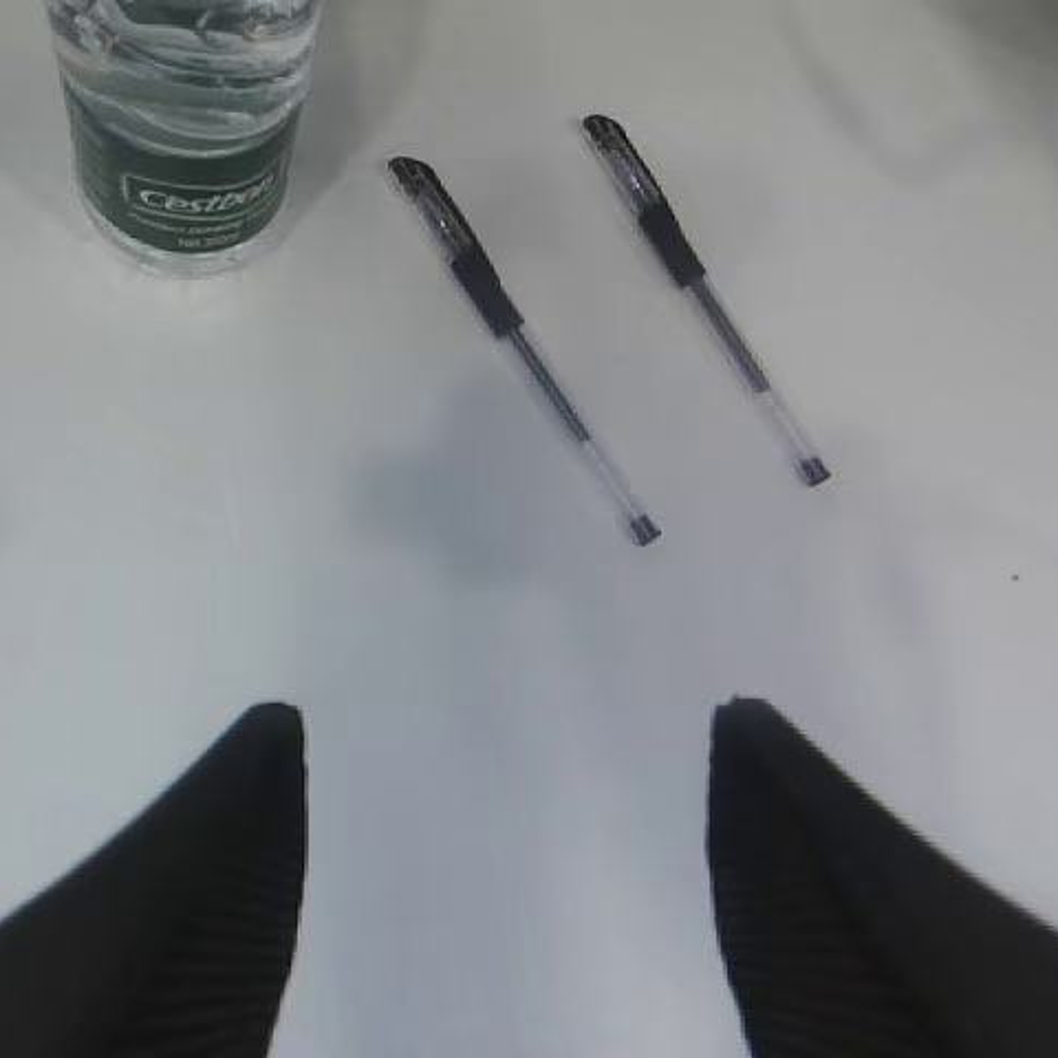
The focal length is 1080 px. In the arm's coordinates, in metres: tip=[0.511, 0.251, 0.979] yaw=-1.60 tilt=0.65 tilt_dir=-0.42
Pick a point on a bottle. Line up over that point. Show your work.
Bottle: at (184, 89)
Where the gripper would land: (299, 758)
Gap right in the picture ≈ -0.043 m
Gap up in the picture ≈ 0.145 m
Picture right, in the arm's axes = (cos(yaw), sin(yaw)) = (cos(-1.60), sin(-1.60)) = (-0.029, -1.000)
Picture up, in the arm's axes = (-sin(yaw), cos(yaw)) = (1.000, -0.029)
Move = gap right × picture right + gap up × picture up = -0.043 × (-0.029, -1.000) + 0.145 × (1.000, -0.029) = (0.146, 0.039) m
Goal = tip + move = (0.511, 0.251) + (0.146, 0.039) = (0.657, 0.290) m
Distance to move = √(0.146² + 0.039²) = 0.151 m
Already lined up (within 0.02 m)? 0.151 ≥ 0.02, so no
